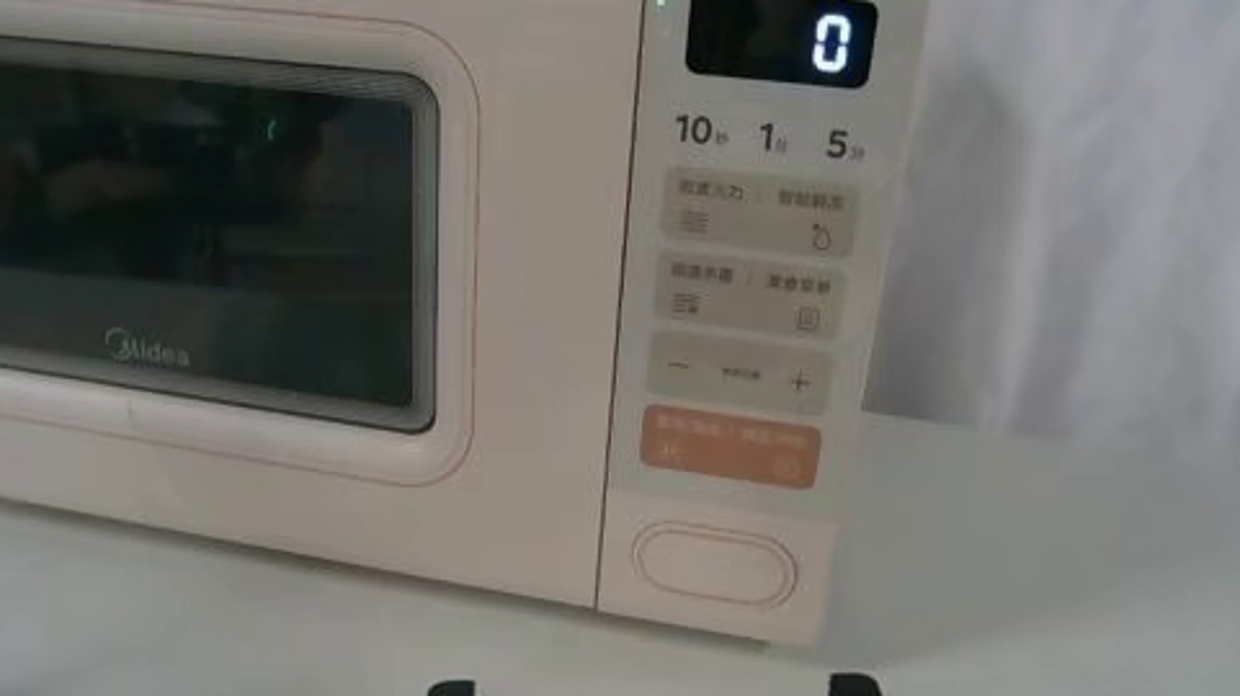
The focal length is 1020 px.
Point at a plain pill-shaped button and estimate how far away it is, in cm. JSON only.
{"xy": [717, 560], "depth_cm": 35.6}
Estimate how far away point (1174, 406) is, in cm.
64.0
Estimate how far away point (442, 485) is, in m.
0.368
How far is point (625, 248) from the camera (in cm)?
32.1
